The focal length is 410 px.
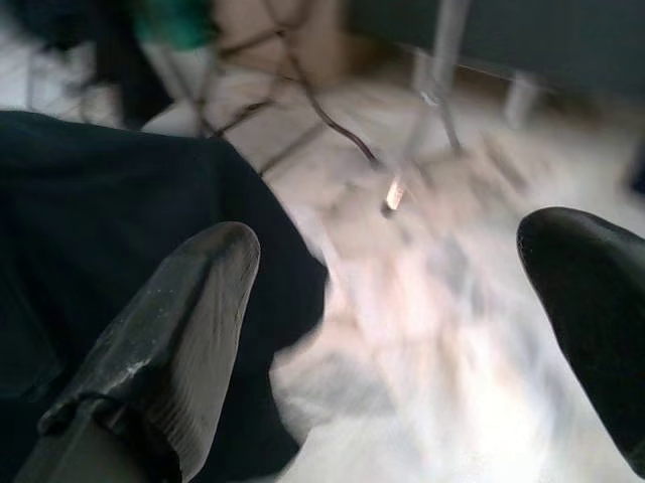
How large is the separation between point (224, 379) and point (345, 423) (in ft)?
2.56

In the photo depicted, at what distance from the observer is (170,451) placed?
6.0 cm

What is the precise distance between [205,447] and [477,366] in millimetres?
875

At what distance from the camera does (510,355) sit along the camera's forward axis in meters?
0.85

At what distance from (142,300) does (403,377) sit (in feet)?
2.75

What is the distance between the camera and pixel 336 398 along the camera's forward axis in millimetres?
810

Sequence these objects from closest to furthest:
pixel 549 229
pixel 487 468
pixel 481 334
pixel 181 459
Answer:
pixel 181 459
pixel 549 229
pixel 487 468
pixel 481 334

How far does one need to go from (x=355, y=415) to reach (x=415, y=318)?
0.25 m

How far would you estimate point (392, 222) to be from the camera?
1124mm

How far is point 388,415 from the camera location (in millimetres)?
787

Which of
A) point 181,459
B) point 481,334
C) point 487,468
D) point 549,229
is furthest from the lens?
point 481,334

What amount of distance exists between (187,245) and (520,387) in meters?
0.89

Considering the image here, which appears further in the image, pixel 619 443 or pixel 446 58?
pixel 446 58

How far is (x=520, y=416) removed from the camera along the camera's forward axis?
0.78 meters

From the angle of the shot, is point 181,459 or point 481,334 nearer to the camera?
point 181,459

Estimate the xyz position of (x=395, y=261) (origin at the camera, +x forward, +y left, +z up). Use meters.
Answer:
(1.030, -0.180, -0.059)

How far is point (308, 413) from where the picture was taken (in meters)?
0.79

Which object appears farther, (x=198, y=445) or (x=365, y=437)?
(x=365, y=437)

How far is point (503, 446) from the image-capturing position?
74.3 centimetres

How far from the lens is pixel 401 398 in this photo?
2.645ft

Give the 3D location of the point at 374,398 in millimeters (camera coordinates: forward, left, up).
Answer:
(808, -100, -319)

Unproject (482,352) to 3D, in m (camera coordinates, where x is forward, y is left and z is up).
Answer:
(0.861, -0.334, -0.243)

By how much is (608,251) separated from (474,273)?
983 mm
